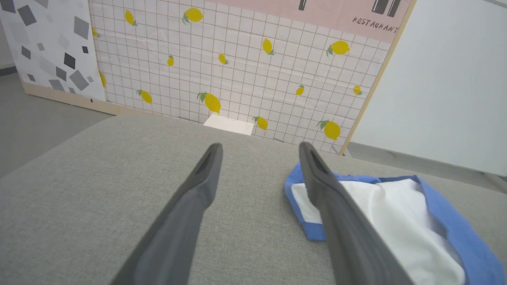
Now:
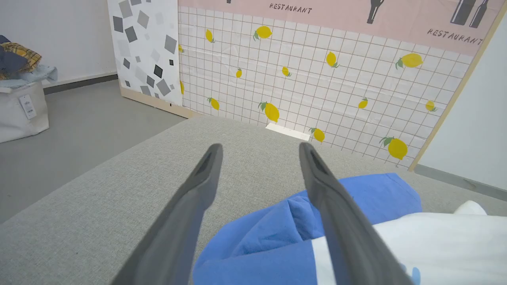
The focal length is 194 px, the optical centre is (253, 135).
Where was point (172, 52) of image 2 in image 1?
[85, 37]
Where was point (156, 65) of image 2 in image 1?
[66, 54]
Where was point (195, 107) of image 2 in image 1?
[122, 102]
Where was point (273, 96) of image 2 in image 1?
[212, 85]
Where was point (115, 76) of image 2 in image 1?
[13, 69]
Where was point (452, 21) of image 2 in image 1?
[373, 10]
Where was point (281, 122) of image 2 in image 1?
[223, 113]
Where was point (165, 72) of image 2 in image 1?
[78, 61]
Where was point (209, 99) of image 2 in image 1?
[138, 91]
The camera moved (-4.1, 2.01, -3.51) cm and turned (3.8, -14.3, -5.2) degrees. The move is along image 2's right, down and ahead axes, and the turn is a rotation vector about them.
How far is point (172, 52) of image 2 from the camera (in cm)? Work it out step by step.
Match in image 1: (85, 37)
Lens distortion: too large to triangulate
Depth by eye ~ 107.3 cm
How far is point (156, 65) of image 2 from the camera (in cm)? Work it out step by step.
Match in image 1: (66, 54)
Lens distortion: too large to triangulate
Depth by eye ~ 115.9 cm
